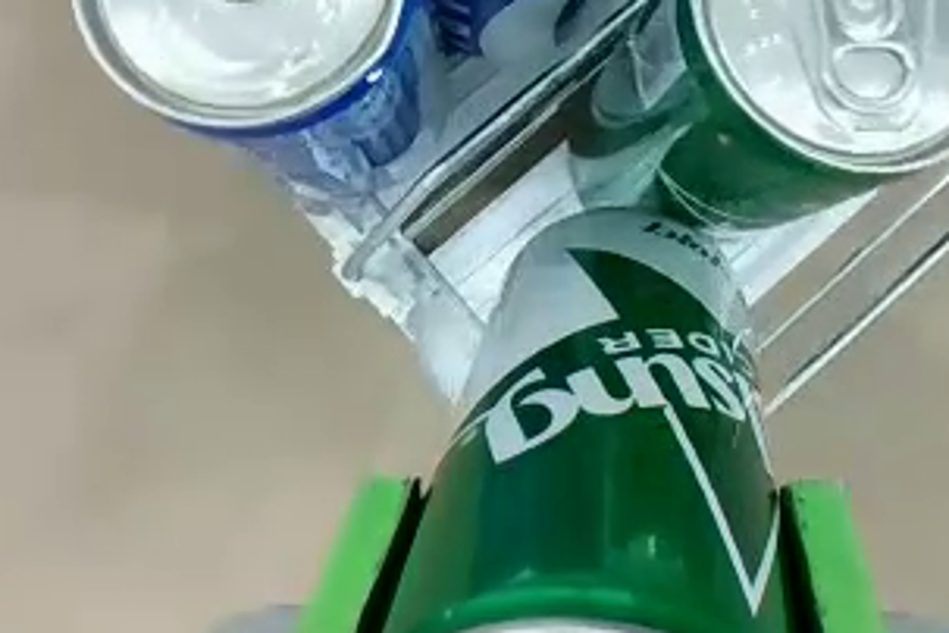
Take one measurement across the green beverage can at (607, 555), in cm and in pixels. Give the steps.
True size ≈ 4.1 cm
Edge pixels: (410, 548), (783, 563)
Apparent size = √((783 − 410)² + (563 − 548)²) = 373 px
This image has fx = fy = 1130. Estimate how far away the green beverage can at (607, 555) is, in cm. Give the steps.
Distance from the camera = focal length × true size / apparent size = 1130 × 4.1 / 373 = 12.4 cm
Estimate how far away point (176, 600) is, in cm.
28.7
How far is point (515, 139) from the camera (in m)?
0.295
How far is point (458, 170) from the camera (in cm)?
29.3
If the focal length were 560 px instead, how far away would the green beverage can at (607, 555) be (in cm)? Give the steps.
Distance from the camera = focal length × true size / apparent size = 560 × 4.1 / 373 = 6.2 cm
